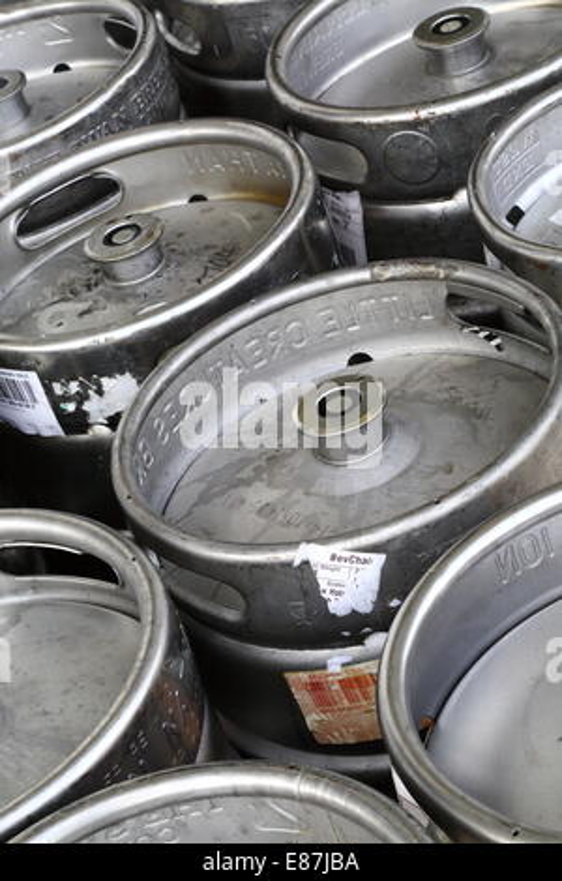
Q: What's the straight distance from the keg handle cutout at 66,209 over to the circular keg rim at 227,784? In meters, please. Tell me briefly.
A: ~1.01 m
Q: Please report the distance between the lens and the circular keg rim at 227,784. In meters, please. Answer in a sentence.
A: Its depth is about 1.61 m.
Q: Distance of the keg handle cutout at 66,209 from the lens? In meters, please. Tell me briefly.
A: Looks like 2.48 m.
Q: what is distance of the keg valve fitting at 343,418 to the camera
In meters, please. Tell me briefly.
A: Maybe 1.93 m.
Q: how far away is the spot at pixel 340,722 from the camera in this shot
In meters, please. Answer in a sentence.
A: Its depth is about 1.92 m.
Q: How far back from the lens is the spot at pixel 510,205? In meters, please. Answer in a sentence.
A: It's 2.15 m away.
